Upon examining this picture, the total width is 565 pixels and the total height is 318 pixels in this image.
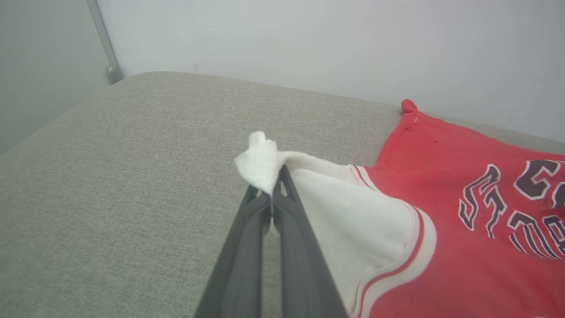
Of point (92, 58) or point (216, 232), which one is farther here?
point (92, 58)

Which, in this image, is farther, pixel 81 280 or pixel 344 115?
pixel 344 115

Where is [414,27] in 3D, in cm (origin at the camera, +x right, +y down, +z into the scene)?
(31.0, -28.9, 48.7)

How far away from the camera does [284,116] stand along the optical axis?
32.2 centimetres

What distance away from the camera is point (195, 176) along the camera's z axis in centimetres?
22.0

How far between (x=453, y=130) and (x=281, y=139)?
0.288 meters

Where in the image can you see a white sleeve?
[260,163]

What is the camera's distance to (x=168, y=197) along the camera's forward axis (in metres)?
0.200

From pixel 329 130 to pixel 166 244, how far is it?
23.4cm

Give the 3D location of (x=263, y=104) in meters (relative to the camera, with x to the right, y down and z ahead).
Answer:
(-0.028, -0.077, 0.347)

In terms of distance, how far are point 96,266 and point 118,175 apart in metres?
0.089

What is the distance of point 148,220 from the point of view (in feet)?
0.600

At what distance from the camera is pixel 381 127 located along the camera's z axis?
33.0cm

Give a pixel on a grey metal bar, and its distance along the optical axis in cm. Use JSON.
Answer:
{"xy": [104, 40], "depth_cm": 61.0}

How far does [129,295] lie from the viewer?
0.146 meters

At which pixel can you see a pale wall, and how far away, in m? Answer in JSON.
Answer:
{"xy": [309, 43], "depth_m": 0.548}

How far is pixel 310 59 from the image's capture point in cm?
57.2

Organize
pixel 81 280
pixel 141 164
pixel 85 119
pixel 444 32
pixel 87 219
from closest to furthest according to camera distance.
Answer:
pixel 81 280
pixel 87 219
pixel 141 164
pixel 85 119
pixel 444 32

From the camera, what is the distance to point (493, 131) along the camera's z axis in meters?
0.377

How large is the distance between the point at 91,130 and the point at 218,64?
0.430 m
